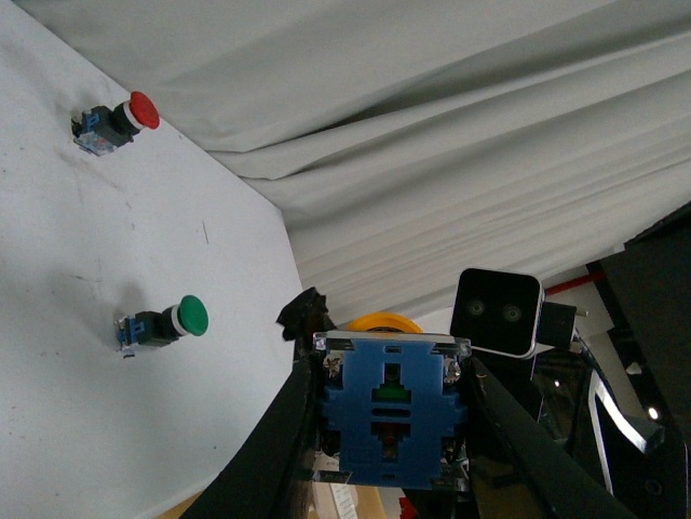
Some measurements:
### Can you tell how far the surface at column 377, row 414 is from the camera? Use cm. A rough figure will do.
9 centimeters

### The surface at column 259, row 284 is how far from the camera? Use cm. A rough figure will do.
73 centimeters

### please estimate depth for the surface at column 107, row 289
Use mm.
392 millimeters

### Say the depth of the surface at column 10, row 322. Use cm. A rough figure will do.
29 centimeters

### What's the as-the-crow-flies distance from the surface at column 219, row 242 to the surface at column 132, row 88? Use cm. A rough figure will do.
23 centimeters

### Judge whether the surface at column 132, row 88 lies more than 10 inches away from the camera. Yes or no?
Yes

